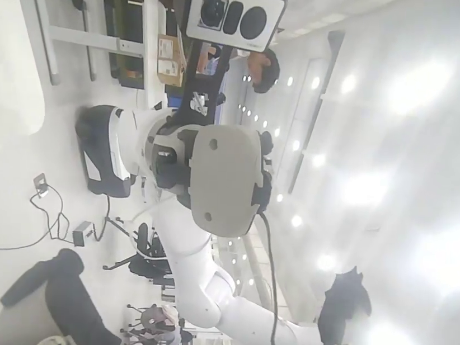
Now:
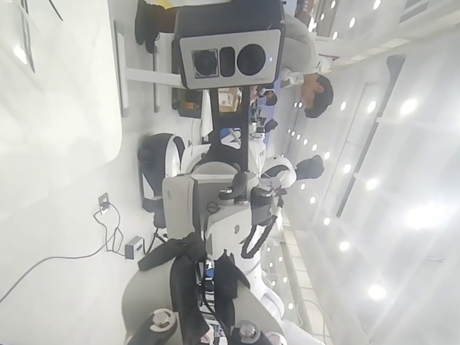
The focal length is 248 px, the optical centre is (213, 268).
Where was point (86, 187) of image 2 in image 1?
[17, 167]
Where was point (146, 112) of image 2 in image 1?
[81, 79]
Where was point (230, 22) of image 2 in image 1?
moved
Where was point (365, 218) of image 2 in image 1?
[314, 194]
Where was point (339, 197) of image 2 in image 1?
[290, 174]
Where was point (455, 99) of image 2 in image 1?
[387, 78]
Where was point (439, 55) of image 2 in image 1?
[373, 32]
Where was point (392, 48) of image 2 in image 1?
[333, 23]
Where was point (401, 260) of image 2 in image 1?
[345, 232]
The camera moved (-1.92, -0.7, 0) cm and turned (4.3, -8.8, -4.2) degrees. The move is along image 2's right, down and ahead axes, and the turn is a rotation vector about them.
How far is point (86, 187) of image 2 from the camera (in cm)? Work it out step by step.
Match in image 1: (17, 167)
Lens distortion: small
Without the rotation = (17, 167) rotated by (-4.3, 8.8, 4.2) degrees = (83, 186)
Shift in x = 83 - 86 = -3 px, too small to triangulate
Estimated depth ≈ 150.5 cm
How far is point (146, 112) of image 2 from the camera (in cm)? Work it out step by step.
Match in image 1: (81, 79)
Lens distortion: small
Without the rotation = (81, 79) rotated by (-4.3, 8.8, 4.2) degrees = (143, 110)
Shift in x = 143 - 146 = -3 px, too small to triangulate
Estimated depth ≈ 214.7 cm
